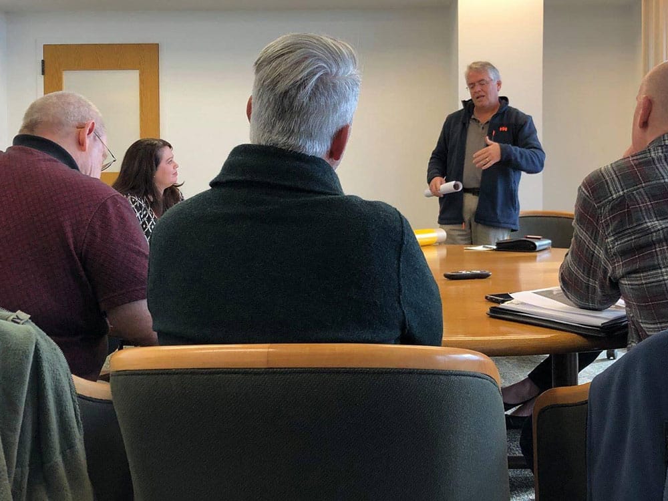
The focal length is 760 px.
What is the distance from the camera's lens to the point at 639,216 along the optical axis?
1.43 metres

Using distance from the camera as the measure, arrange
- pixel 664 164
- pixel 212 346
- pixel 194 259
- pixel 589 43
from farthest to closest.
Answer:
pixel 589 43 → pixel 664 164 → pixel 194 259 → pixel 212 346

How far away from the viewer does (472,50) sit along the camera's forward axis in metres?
5.61

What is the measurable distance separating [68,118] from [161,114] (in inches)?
184

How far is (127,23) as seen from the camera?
20.8ft

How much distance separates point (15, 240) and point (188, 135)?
4982 mm

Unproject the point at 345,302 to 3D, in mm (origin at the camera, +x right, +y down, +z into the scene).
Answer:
(15, 74, 1074)

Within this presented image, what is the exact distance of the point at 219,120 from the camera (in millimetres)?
6429

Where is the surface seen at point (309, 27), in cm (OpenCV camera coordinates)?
(-20, -185, 633)

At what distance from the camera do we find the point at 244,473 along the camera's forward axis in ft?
2.91

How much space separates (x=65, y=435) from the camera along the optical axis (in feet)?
3.60

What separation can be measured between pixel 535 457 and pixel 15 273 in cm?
107

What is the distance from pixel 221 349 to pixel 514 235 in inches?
134

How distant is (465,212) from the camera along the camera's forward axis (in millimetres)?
4449

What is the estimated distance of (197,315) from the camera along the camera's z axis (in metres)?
1.12

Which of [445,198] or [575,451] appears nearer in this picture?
[575,451]

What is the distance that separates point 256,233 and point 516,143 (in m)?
3.47

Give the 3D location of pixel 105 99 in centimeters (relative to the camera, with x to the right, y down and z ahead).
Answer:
(-190, -126, 633)

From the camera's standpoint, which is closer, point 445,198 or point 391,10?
point 445,198

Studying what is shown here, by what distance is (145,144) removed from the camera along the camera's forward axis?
3283 mm

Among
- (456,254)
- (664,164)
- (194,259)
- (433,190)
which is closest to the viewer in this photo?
(194,259)

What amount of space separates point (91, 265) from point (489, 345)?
0.84 metres

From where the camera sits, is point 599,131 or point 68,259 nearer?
point 68,259
